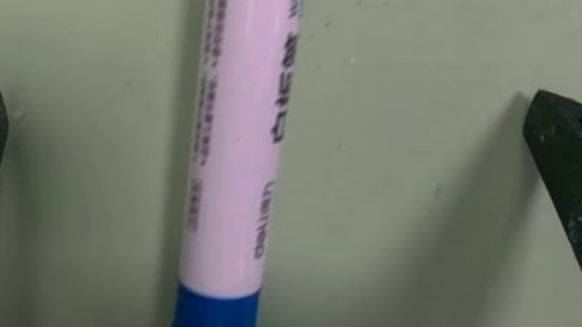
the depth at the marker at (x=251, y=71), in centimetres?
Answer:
11.1cm.
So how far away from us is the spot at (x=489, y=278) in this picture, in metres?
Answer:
0.139m.
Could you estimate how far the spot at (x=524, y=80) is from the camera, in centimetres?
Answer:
12.9cm.
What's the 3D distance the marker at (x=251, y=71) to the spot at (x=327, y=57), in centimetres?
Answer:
2.0cm.
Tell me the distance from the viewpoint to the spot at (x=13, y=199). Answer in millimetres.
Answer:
130mm.
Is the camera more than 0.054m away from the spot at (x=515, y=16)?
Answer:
Yes.
